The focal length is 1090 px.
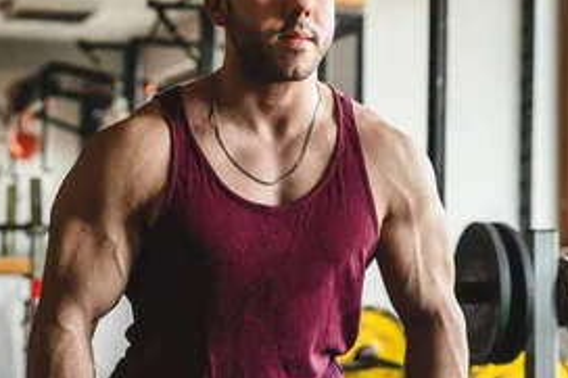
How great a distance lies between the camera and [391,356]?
4394mm

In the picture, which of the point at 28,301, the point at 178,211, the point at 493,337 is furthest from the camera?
the point at 28,301

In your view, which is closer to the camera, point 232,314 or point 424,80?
point 232,314

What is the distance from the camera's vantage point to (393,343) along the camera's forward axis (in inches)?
173

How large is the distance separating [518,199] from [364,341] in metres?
0.94

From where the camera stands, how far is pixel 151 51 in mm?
4451

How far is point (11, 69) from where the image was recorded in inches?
173

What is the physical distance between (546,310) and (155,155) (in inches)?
54.7

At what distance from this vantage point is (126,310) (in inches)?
173

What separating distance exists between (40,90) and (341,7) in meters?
1.25

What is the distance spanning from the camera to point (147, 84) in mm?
4494

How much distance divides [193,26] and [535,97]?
1.48 m

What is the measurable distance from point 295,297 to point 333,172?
0.60ft

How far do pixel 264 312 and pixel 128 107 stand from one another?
124 inches

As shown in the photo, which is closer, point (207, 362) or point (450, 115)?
point (207, 362)

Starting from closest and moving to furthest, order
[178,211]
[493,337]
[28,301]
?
1. [178,211]
2. [493,337]
3. [28,301]

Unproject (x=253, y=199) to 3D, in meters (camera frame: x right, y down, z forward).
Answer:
(-0.04, 0.01, 1.47)

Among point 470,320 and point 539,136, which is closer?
point 470,320

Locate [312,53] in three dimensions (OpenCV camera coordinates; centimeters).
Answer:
(4, -18, 147)

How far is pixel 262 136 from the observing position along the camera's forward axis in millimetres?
1534

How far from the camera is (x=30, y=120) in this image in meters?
4.39

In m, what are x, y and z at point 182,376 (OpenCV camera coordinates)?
(-0.13, 0.25, 1.45)

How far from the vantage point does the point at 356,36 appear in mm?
4610
